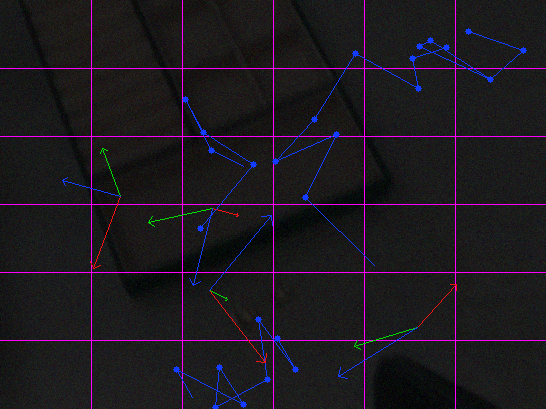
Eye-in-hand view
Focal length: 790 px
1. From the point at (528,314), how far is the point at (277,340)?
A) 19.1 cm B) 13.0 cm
B
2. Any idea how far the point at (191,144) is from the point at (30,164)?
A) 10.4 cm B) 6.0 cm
A
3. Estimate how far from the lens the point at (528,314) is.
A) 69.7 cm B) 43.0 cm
B
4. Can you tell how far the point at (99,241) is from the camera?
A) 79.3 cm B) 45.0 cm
B
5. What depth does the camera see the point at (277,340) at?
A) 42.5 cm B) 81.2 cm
A
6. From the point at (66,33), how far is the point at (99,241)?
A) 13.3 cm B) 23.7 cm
A
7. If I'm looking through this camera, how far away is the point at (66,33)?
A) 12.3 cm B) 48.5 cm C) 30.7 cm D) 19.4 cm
B
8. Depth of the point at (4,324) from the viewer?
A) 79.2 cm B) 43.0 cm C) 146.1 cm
B
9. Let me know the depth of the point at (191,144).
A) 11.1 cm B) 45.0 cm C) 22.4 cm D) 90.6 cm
B
